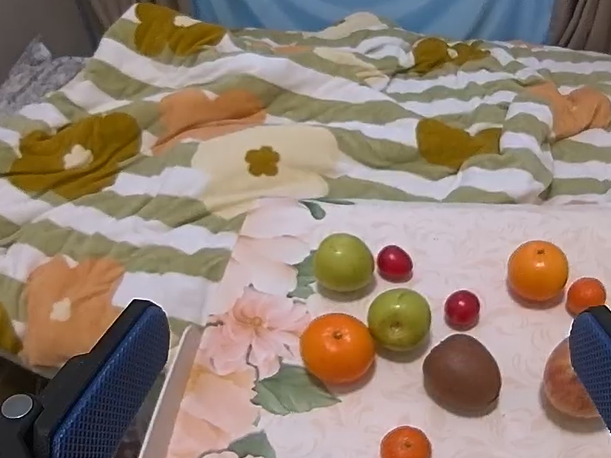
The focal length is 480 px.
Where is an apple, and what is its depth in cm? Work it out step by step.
Pixel: (398, 318)
Edges: (367, 319), (430, 319)
Span in pixels = 430 - 367 = 63 px
True span ~ 5.1 cm
Depth = focal length * true span / span in pixels = 480 * 5.1 / 63 = 38.9 cm
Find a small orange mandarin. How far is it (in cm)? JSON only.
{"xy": [535, 267], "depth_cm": 40.2}
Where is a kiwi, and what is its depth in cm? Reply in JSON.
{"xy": [462, 381], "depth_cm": 32.2}
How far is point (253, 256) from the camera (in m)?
0.470
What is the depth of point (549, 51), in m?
1.392
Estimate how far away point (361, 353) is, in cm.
34.6
